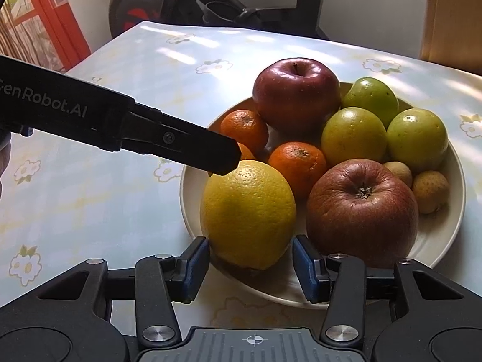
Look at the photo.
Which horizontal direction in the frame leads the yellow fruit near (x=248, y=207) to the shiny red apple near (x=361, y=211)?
right
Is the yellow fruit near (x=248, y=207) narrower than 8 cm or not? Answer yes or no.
yes
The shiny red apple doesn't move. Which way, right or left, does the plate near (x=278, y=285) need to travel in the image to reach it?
right
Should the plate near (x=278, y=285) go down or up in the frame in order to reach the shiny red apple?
up
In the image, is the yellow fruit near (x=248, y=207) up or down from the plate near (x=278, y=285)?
up
